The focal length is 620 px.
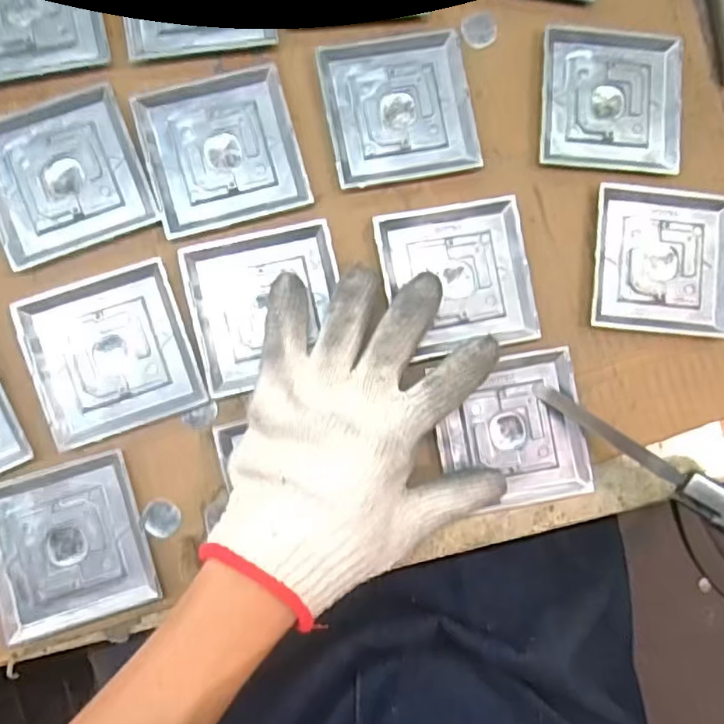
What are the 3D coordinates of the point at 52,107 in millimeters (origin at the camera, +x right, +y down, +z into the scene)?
(-187, -154, 372)

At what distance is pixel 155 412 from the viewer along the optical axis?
14.47 inches

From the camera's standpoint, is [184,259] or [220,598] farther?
[184,259]

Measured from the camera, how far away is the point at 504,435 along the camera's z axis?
0.379 m

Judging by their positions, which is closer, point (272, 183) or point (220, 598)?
point (220, 598)

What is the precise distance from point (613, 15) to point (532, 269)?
0.178 meters

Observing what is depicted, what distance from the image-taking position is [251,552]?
305 millimetres

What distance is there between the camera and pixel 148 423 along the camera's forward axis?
0.367 meters

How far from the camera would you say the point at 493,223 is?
0.385 m

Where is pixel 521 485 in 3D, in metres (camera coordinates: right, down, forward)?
(0.098, 0.076, 0.378)

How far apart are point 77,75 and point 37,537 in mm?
275

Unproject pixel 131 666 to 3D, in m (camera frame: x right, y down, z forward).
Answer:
(-0.108, 0.143, 0.289)

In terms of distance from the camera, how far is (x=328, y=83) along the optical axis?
38.2 centimetres

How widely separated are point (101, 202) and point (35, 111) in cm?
7.0

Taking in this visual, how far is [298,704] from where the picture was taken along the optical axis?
386 mm

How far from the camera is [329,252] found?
0.375m

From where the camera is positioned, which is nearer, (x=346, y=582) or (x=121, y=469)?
(x=346, y=582)

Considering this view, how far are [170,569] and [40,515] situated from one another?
81mm

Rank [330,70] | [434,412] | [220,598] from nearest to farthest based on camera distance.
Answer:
[220,598] → [434,412] → [330,70]

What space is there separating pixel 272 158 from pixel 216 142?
0.035 metres

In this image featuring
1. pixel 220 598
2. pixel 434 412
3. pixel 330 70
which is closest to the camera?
pixel 220 598

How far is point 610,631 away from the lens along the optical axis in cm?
43.1

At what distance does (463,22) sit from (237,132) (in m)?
0.163
